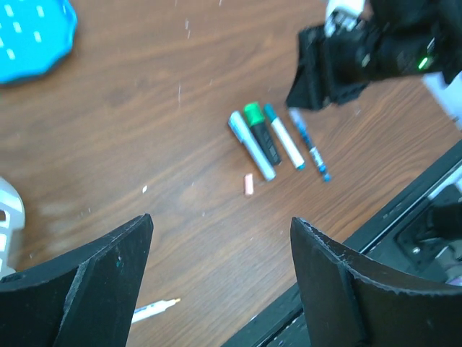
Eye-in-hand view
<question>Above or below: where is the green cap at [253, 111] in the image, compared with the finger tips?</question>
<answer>above</answer>
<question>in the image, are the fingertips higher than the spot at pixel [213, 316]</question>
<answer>yes</answer>
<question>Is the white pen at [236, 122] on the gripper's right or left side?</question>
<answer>right</answer>
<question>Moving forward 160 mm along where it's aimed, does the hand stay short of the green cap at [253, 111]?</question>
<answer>yes</answer>
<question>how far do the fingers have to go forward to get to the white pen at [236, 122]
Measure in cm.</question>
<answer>27.1 cm</answer>
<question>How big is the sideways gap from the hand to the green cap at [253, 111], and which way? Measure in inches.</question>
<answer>right: 1.5 in</answer>
